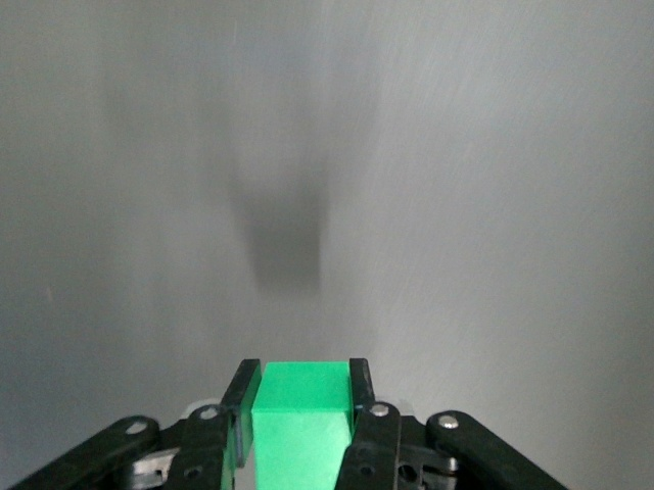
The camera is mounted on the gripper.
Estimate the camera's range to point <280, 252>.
8.8 inches
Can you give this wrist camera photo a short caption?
Gripper holding a green block above a grey surface
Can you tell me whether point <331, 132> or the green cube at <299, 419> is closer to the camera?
the green cube at <299, 419>
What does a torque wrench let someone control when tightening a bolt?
How much turning force is applied
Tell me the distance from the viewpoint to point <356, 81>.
8.0 inches
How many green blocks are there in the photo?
There is one green block.
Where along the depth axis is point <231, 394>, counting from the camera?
5.2 inches
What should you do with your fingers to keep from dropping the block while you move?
Keep them firmly closed
